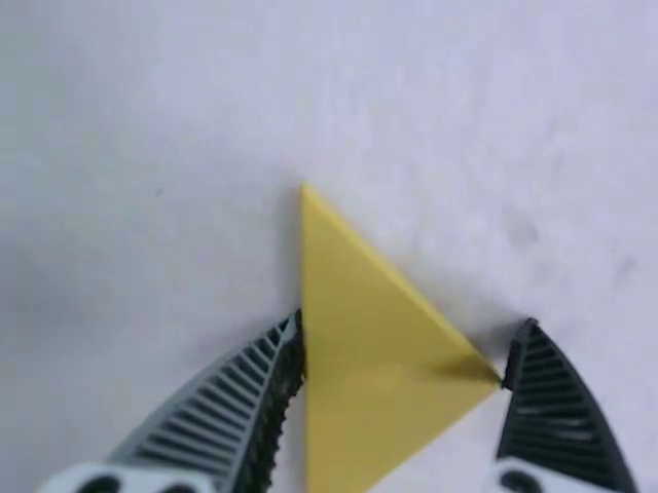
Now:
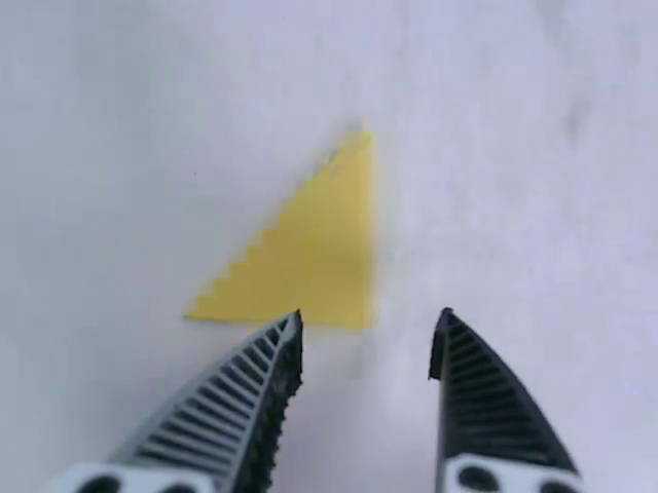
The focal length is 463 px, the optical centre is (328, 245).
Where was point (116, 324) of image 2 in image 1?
out of view
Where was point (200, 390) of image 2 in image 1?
on the gripper
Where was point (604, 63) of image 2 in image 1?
[585, 278]
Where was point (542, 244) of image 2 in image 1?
hidden
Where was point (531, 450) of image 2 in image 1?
on the gripper
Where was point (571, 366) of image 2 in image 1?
out of view
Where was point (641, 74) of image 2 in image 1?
[629, 292]
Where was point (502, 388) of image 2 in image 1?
on the gripper
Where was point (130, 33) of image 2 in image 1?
out of view
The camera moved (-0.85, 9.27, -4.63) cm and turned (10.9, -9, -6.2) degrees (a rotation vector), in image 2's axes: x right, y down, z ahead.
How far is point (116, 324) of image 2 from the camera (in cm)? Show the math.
Match in image 1: out of view, so can't triangulate
Depth by eye ≈ 19.7 cm
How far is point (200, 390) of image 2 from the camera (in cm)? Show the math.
Match in image 1: it moves with the camera, so can't triangulate
Depth by eye ≈ 9.5 cm
